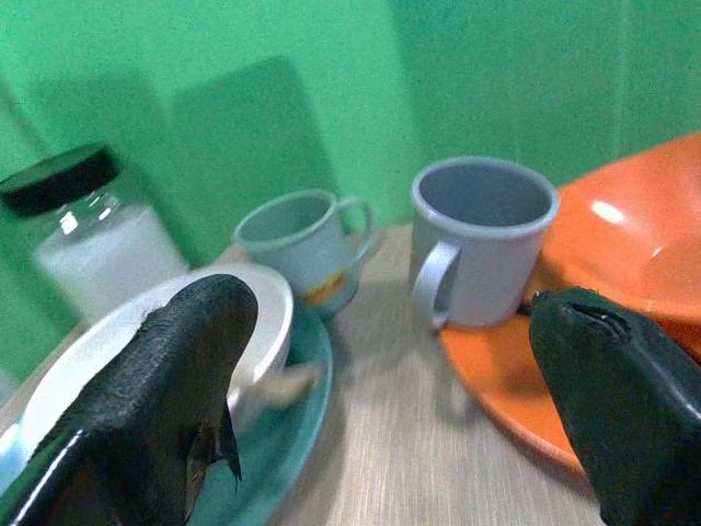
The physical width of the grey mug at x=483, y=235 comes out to 2.8 in.
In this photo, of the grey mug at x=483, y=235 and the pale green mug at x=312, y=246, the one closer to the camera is the grey mug.
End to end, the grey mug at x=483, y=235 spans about 4.2 in.
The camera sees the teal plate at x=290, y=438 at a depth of 9.4 in.
